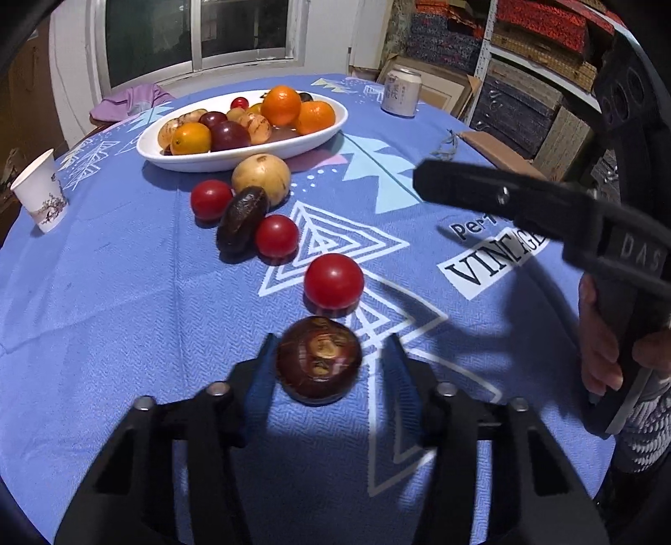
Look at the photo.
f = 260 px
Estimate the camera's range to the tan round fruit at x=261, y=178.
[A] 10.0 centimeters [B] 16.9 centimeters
B
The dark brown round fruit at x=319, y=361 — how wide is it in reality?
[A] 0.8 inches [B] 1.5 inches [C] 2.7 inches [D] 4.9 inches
B
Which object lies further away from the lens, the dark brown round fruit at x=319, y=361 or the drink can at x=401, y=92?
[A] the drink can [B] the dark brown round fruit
A
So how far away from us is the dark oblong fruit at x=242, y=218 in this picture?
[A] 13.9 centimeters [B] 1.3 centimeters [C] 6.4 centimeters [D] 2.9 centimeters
A
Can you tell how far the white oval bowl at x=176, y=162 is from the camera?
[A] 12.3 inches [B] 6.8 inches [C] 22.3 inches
B
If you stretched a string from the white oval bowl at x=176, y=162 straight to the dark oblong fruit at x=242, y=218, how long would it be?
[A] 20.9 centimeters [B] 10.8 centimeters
B
